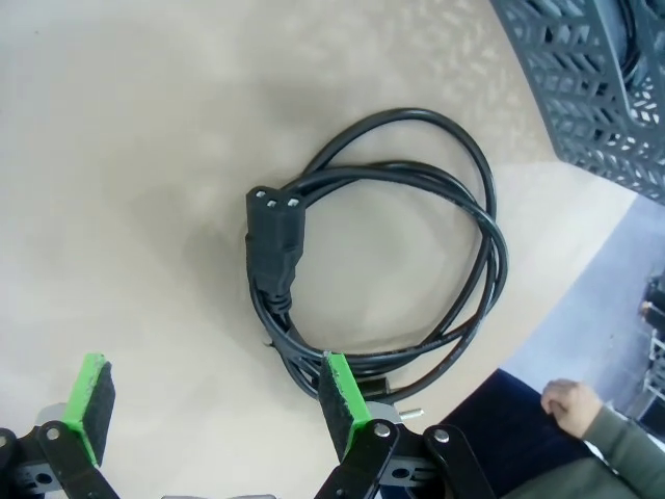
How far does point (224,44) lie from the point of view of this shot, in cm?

14.1cm

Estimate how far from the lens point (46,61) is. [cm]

11.3cm

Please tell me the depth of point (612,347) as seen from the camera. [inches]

88.6in

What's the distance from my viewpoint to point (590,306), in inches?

73.9in

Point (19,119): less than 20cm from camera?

Yes

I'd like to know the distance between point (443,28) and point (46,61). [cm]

19.5cm

